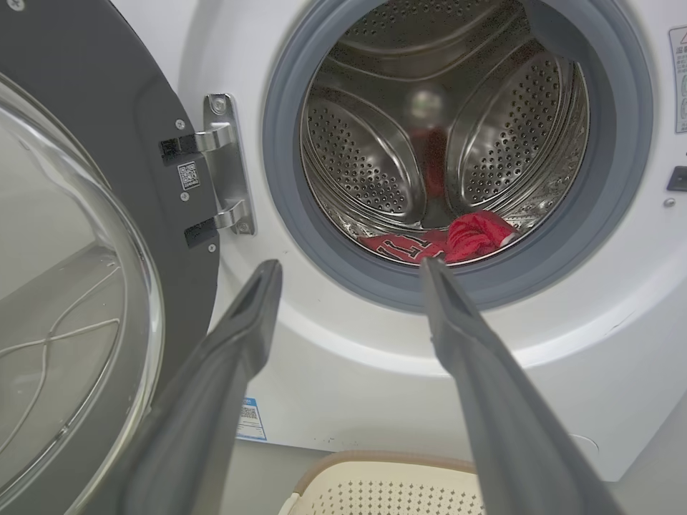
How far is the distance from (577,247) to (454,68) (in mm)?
429

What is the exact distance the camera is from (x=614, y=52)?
0.245m

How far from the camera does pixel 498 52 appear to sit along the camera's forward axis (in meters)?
0.586

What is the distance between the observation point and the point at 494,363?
0.221 ft

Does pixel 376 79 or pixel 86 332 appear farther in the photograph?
pixel 376 79

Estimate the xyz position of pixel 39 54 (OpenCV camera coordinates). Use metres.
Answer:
(-0.173, -0.115, 0.196)

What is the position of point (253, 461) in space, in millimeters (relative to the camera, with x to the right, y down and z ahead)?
(-148, 337, 591)

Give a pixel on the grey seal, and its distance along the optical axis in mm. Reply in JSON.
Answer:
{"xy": [547, 261], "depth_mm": 347}

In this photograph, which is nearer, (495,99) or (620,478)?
(620,478)

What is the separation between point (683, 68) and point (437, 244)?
0.343 metres

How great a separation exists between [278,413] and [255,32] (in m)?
0.482

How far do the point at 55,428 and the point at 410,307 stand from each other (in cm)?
33.0

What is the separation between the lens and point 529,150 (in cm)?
67.2

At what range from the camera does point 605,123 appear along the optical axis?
29.5cm

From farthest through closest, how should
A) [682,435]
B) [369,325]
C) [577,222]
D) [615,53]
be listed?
[682,435] → [369,325] → [577,222] → [615,53]

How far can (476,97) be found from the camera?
632mm

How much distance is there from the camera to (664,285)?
1.048 ft

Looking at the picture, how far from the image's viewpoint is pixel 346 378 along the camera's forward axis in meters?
0.460
